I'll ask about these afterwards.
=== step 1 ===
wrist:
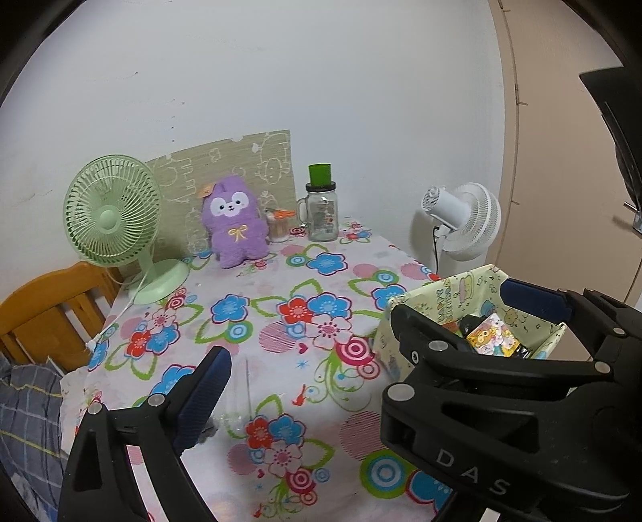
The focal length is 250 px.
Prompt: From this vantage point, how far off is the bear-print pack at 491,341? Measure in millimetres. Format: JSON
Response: {"value_mm": 228}

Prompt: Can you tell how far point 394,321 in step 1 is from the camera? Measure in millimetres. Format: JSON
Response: {"value_mm": 115}

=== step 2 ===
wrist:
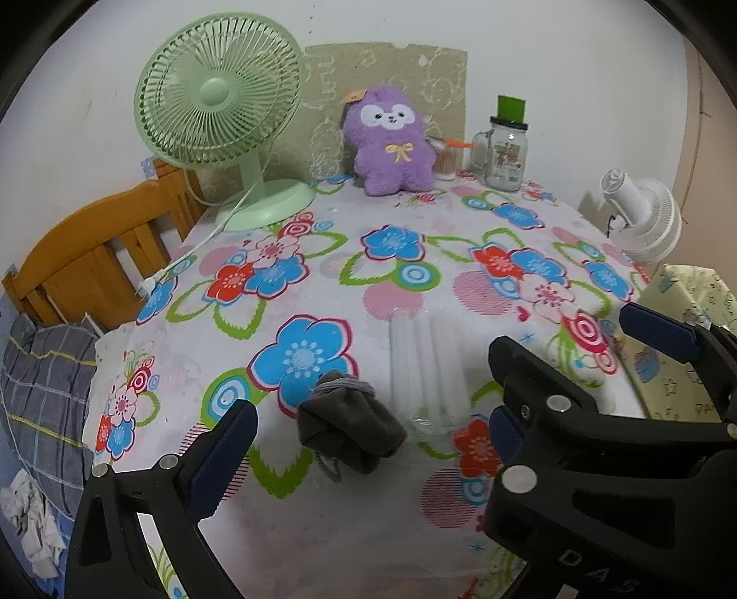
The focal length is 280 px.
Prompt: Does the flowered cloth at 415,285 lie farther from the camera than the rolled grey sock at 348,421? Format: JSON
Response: {"value": true}

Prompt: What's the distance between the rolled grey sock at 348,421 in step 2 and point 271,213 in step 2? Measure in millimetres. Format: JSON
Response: {"value_mm": 349}

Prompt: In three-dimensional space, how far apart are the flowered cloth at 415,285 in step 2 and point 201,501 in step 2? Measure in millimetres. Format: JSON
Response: {"value_mm": 241}

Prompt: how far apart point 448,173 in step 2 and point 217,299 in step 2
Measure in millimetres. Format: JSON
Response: {"value_mm": 452}

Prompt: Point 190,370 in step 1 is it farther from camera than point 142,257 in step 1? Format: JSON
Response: {"value": false}

